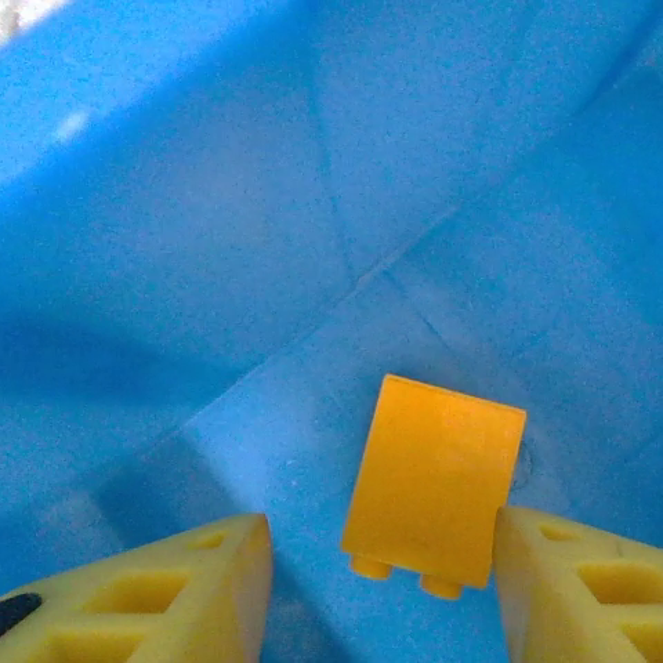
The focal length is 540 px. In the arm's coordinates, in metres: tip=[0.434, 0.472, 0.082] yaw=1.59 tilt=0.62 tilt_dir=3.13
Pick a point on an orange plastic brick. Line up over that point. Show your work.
Orange plastic brick: at (435, 475)
Where the gripper would land: (380, 517)
Gap right in the picture ≈ 0.011 m
Gap up in the picture ≈ 0.009 m
Picture right, in the arm's axes = (cos(yaw), sin(yaw)) = (cos(1.59), sin(1.59)) = (-0.019, 1.000)
Picture up, in the arm's axes = (-sin(yaw), cos(yaw)) = (-1.000, -0.019)
Move = gap right · picture right + gap up · picture up = 0.011 · (-0.019, 1.000) + 0.009 · (-1.000, -0.019) = (-0.009, 0.011) m
New position = tip + move = (0.434, 0.472) + (-0.009, 0.011) = (0.425, 0.483) m
Distance to move = √((-0.009)² + 0.011²) = 0.014 m
Lined up before moving (within 0.02 m)? 0.014 < 0.02, so yes
